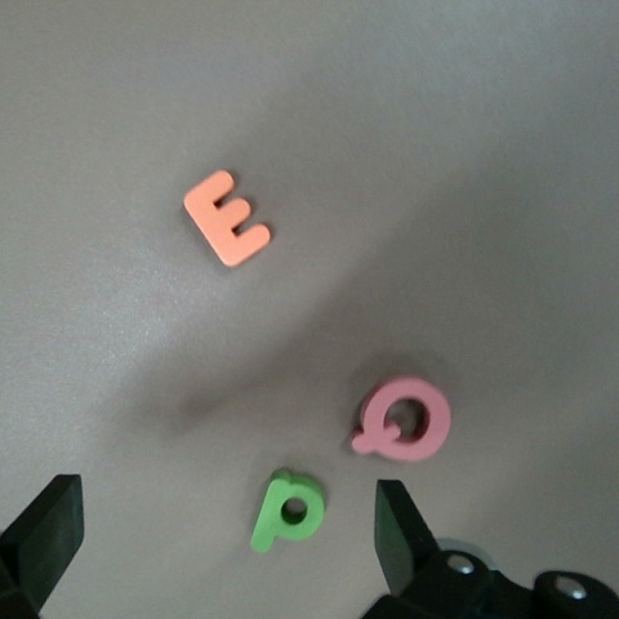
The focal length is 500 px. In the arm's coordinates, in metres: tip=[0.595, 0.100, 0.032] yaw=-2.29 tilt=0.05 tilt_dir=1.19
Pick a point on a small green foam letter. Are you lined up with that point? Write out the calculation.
Small green foam letter: pixel (277, 521)
Where the gripper would land: (239, 460)
Gap right in the image ≈ 0.016 m
Gap up in the image ≈ -0.022 m
Image right, in the arm's axes = (cos(yaw), sin(yaw)) = (cos(-2.29), sin(-2.29)) = (-0.659, -0.752)
Image up, in the arm's axes = (-sin(yaw), cos(yaw)) = (0.752, -0.659)
Move = gap right × image right + gap up × image up = 0.016 × (-0.659, -0.752) + (-0.022) × (0.752, -0.659) = (-0.027, 0.002) m
Target = tip + move = (0.595, 0.100) + (-0.027, 0.002) = (0.568, 0.102) m
Length of the move = √((-0.027)² + 0.002²) = 0.027 m
Lined up (within 0.02 m)? 0.027 ≥ 0.02, so no
